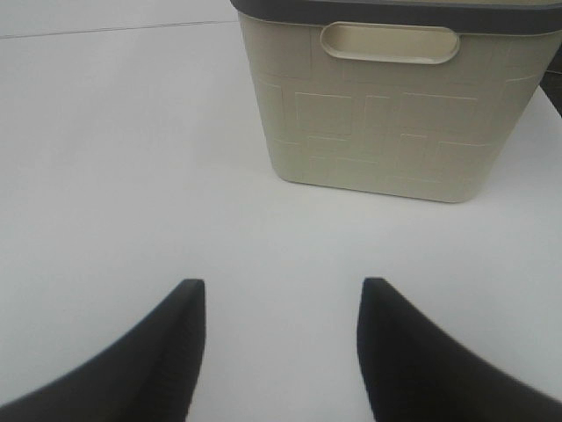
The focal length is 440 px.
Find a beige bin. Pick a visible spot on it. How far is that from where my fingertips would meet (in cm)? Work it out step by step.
Where the fingertips would meet: at (282, 310), depth ≈ 12.0 cm
Beige bin: at (378, 132), depth ≈ 38.2 cm
Forward = object depth − fingertip depth = 38.2 − 12.0 = 26.2 cm
Right of the fingertips ≈ 8.4 cm
Down from the fingertips ≈ -8.6 cm
Straight-line distance = √(forward² + right² + down²) = √(26.2² + 8.4² + (-8.6)²) = 28.8 cm
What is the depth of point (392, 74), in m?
0.327
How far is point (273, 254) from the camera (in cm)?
42.1
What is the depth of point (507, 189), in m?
0.454
